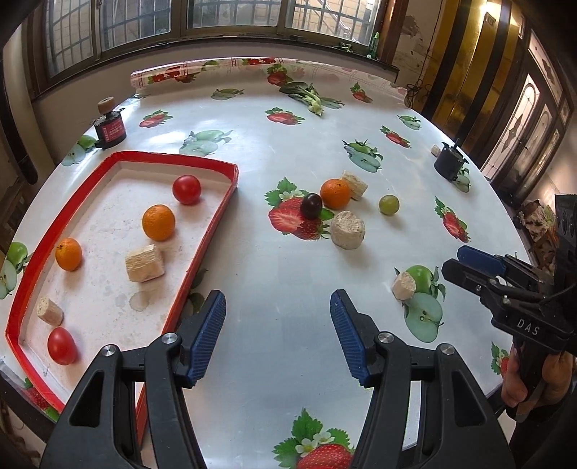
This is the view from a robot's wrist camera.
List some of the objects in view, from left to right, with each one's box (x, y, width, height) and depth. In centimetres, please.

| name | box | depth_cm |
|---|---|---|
| white tray with red rim | [6, 151, 232, 261] | 14.9 |
| black bottle | [93, 97, 34, 52] | 27.7 |
| beige rectangular block | [125, 245, 40, 37] | 15.8 |
| orange fruit | [142, 205, 34, 36] | 18.4 |
| red tomato | [172, 175, 29, 30] | 21.6 |
| green leafy vegetable | [279, 82, 44, 34] | 46.6 |
| dark purple grape | [300, 193, 23, 27] | 23.1 |
| orange fruit | [320, 179, 31, 31] | 23.9 |
| green grape | [379, 195, 21, 21] | 25.3 |

